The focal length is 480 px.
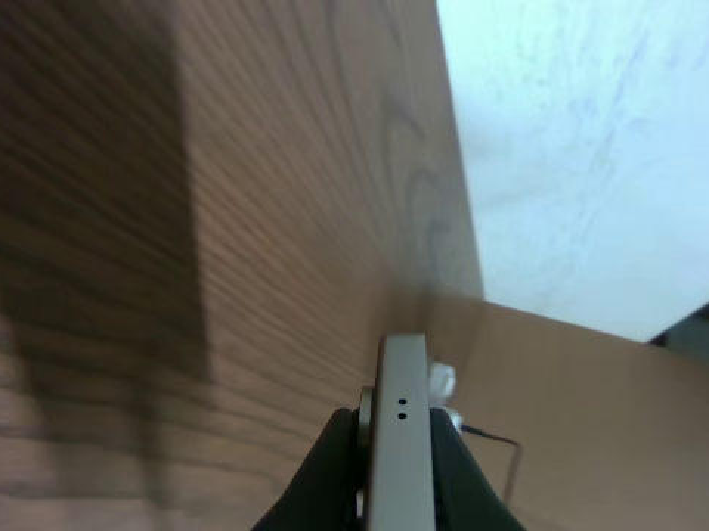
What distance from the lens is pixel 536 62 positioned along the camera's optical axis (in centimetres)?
35.9

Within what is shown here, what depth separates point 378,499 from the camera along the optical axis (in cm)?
6.7

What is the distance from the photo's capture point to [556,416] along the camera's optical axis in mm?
994

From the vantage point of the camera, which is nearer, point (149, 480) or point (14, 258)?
point (14, 258)

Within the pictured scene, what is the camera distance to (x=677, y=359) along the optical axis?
95.1 cm

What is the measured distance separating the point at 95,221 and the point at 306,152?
114mm

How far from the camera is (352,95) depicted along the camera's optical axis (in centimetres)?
26.3

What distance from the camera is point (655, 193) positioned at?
18.27 inches

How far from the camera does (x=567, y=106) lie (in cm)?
39.3

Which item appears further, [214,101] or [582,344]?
[582,344]

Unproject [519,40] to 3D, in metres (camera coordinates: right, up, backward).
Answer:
(0.122, 0.167, -0.346)

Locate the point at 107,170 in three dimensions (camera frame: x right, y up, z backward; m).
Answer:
(-0.070, 0.027, -0.141)

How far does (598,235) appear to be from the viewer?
599 millimetres

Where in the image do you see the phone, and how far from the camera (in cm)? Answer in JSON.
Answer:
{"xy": [402, 434], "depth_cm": 7.7}

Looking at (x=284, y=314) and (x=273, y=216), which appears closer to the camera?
(x=273, y=216)

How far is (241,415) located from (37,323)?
0.416 ft

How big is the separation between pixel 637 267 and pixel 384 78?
53.5 centimetres

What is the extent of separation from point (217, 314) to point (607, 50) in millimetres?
314
